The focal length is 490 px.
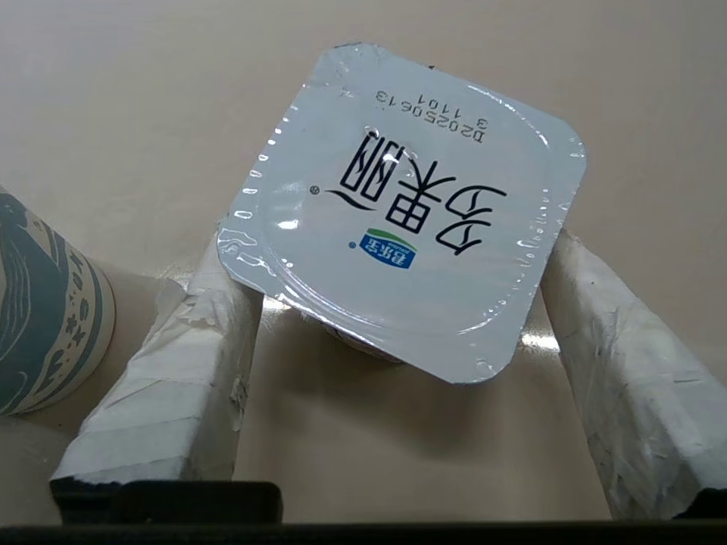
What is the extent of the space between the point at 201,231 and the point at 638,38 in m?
0.18

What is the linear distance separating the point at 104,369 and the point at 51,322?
1.26 inches

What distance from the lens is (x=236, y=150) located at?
174 millimetres

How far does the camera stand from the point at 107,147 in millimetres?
175

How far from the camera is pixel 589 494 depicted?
138 mm

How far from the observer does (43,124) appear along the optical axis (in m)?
0.18

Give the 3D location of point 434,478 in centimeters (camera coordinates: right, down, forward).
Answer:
(2.0, 5.8, 13.9)

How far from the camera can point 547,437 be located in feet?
0.47

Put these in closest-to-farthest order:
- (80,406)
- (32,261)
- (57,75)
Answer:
(32,261) < (80,406) < (57,75)

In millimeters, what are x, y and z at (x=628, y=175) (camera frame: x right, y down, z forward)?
(91, -33, 170)

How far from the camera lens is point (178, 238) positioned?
0.535 feet

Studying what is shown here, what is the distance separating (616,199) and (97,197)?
0.18 meters

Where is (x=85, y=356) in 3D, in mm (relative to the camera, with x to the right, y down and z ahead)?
(-81, 25, 143)

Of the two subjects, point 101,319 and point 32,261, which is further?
point 101,319

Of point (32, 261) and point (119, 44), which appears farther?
point (119, 44)

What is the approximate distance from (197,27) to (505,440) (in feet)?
0.61

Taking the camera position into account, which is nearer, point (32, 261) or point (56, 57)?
point (32, 261)

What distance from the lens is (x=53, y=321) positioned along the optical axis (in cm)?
12.4

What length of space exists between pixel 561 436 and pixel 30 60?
23.0 cm

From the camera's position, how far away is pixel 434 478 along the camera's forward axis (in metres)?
0.14

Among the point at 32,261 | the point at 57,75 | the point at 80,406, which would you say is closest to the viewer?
the point at 32,261

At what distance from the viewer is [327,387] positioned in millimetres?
148

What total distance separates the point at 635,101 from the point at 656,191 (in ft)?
0.12
